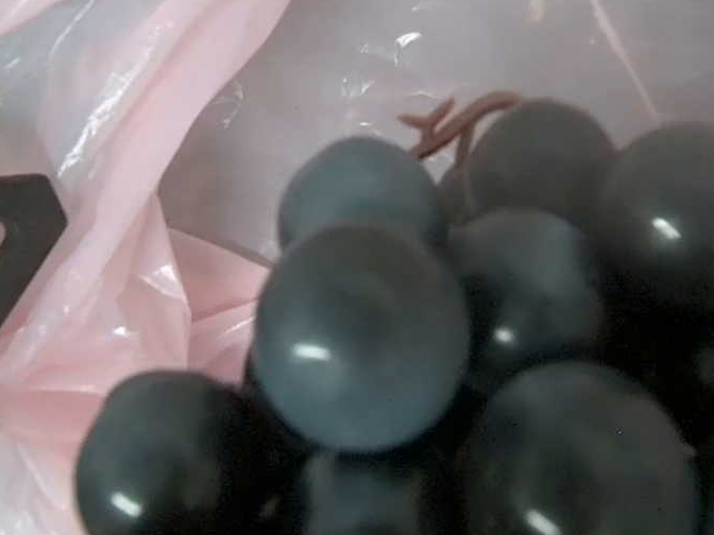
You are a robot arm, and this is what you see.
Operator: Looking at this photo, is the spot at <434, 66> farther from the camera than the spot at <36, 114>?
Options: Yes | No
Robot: Yes
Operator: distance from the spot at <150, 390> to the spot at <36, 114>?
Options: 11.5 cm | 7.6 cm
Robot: 11.5 cm
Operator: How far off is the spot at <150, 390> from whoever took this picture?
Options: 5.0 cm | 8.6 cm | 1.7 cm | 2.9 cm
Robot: 8.6 cm
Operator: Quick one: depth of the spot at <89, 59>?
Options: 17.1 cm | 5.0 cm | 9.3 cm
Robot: 17.1 cm
